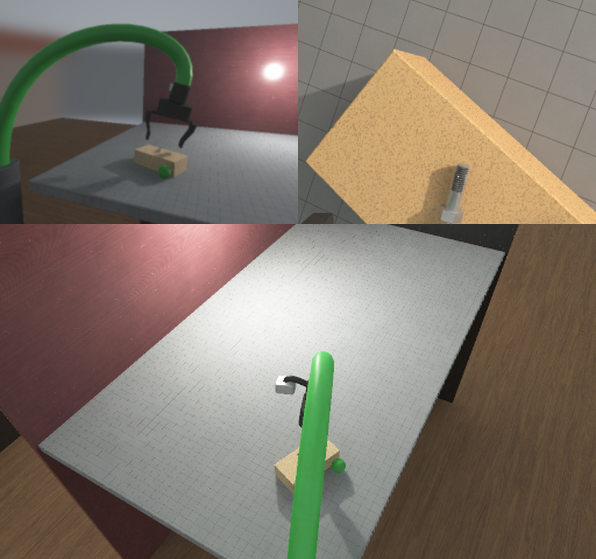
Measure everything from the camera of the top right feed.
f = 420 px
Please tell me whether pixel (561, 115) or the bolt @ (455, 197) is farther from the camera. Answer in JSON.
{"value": "pixel (561, 115)"}
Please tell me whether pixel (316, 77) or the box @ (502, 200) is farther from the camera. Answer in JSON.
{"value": "pixel (316, 77)"}
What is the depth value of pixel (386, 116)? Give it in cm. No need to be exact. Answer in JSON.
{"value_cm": 19}
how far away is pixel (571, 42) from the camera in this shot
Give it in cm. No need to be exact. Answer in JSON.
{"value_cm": 21}
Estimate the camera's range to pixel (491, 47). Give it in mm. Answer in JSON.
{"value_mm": 224}
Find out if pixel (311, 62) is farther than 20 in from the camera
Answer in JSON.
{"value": false}
